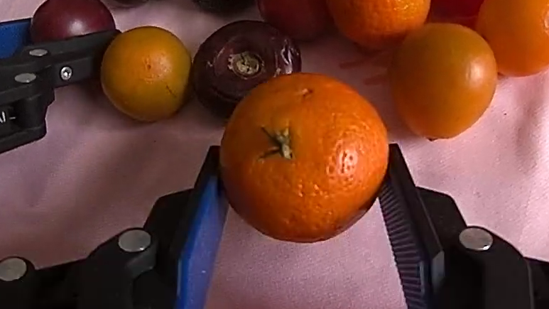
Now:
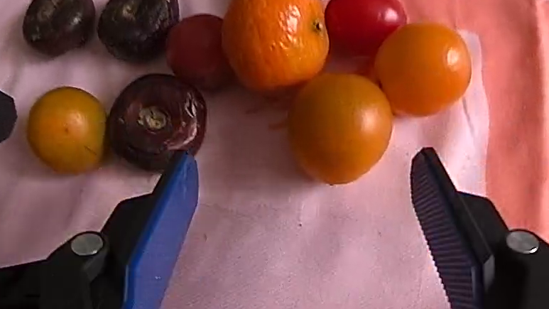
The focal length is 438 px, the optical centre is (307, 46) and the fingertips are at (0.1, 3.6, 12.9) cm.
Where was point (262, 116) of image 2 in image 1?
[357, 70]
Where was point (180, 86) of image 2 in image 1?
[275, 32]
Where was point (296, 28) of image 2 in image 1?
out of view
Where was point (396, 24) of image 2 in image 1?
out of view
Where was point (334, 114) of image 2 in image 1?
[443, 62]
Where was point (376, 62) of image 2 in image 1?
[478, 19]
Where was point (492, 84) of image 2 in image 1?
out of view
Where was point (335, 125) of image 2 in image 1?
[443, 74]
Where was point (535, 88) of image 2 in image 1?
out of view
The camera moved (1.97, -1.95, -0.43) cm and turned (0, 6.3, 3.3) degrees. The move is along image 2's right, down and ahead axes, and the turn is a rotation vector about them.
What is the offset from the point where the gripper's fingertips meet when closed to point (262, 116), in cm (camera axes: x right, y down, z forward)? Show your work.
Same point in image 1: (357, 70)
Lens distortion: small
Without the rotation = (357, 70) rotated by (0, -6.3, -3.3) degrees = (310, 68)
Disparity in x = 310 − 262 = 48 px
Pixels from centre = 310 − 307 = 3 px
Depth = (focal length × move right − pixels from centre × move ahead) ÷ disparity = (438 × 1.97 − 3 × (-0.43)) ÷ 48 = (862.86 − (-1.29)) ÷ 48 = 864.15 ÷ 48 = 18.0 cm
Right of the camera = (x − centre x) × depth ÷ focal length = (262 − 307) × 18.0 ÷ 438 = -1.8 cm
Down from the camera = (y − centre y) × depth ÷ focal length = (116 − 46) × 18.0 ÷ 438 = 2.9 cm
From the fingertips = (right, down, depth) − fingertips = (-1.8, 2.9, 18.0) − (0.1, 3.6, 12.9) = (-1.9, -0.7, 5.1) cm
Is that point where the fingertips would close? no
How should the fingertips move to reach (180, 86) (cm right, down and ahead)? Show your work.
Same point in image 1: (275, 32)
Lens distortion: small
Without the rotation = (275, 32) rotated by (0, -6.3, -3.3) degrees = (225, 35)
Disparity in y = 35 − 86 = -51 px
Pixels from centre = 35 − 46 = -11 px
Depth = (focal length × move down − pixels from centre × move ahead) ÷ disparity = (438 × (-1.95) − (-11) × (-0.43)) ÷ (-51) = (-854.1 − 4.73) ÷ (-51) = -858.83 ÷ (-51) = 16.8 cm
Right of the camera = (x − centre x) × depth ÷ focal length = (180 − 307) × 16.8 ÷ 438 = -4.9 cm
Down from the camera = (y − centre y) × depth ÷ focal length = (86 − 46) × 16.8 ÷ 438 = 1.5 cm
From the fingertips = (right, down, depth) − fingertips = (-4.9, 1.5, 16.8) − (0.1, 3.6, 12.9) = (-5.0, -2.1, 3.9) cm
Is that point where the fingertips would close? no
